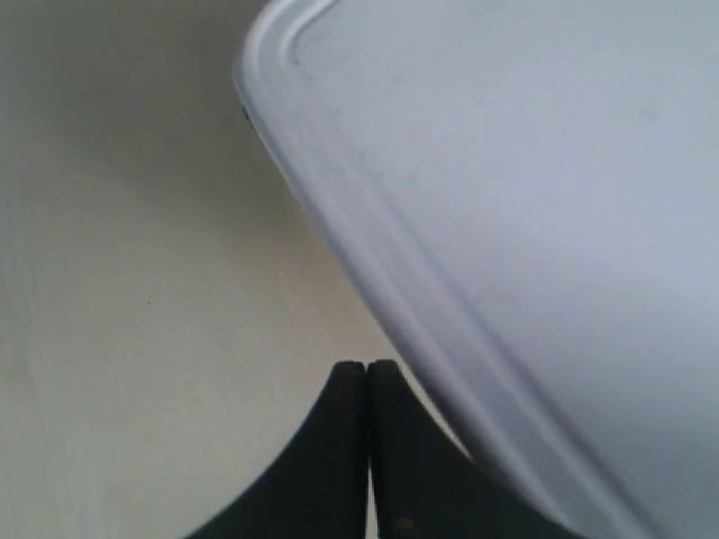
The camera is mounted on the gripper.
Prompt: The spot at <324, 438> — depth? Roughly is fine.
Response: I'd say 9 cm.

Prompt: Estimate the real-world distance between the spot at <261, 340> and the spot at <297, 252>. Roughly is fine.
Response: It comes to 3 cm.

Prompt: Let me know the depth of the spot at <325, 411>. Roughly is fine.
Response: 9 cm or so.

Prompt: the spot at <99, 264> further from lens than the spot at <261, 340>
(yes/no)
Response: Yes.

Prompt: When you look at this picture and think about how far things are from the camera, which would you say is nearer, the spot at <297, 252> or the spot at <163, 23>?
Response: The closer one is the spot at <297, 252>.

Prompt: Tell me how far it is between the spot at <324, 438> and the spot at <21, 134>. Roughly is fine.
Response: About 24 cm, straight-line.

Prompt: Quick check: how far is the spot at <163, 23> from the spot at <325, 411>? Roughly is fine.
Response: Looks like 23 cm.

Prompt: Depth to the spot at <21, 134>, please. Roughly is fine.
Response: Its depth is about 26 cm.

